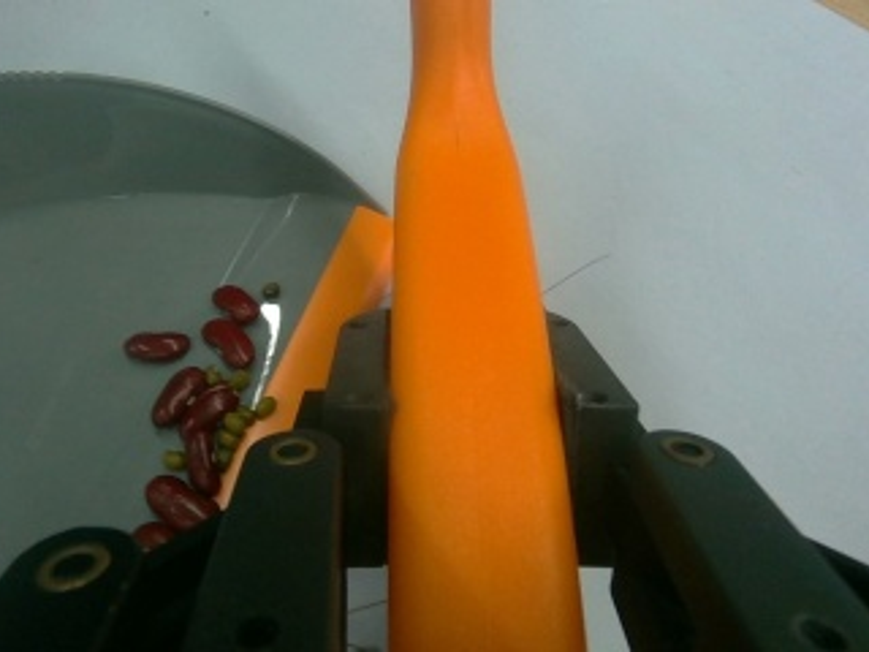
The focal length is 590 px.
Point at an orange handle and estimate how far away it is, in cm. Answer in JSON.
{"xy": [484, 558], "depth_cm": 6.9}
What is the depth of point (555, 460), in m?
0.08
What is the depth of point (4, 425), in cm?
14.4
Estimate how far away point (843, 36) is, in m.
0.23
